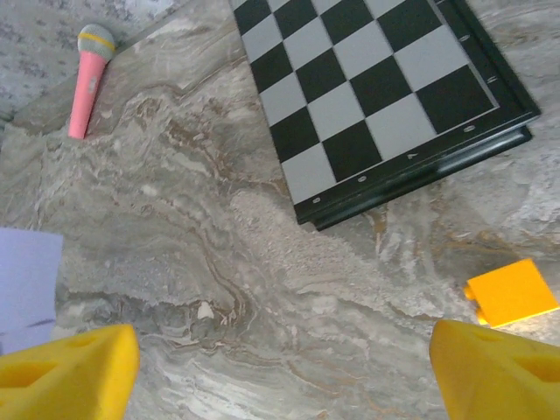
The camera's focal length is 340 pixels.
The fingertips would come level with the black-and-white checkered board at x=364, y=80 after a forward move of 22.4cm.
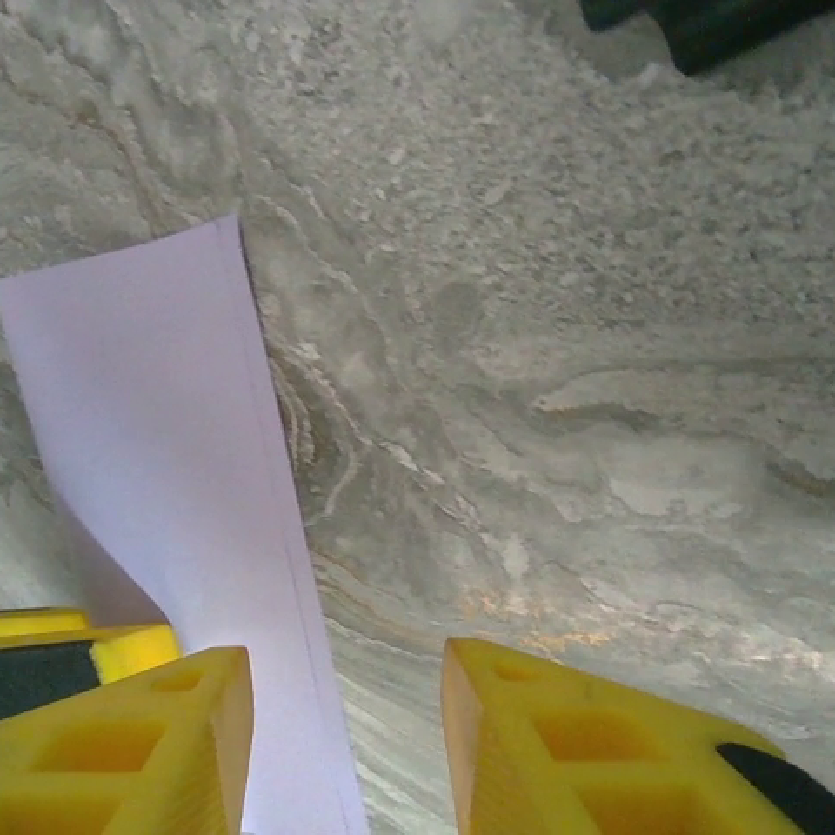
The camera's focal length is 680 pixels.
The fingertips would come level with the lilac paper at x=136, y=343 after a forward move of 12.2cm.
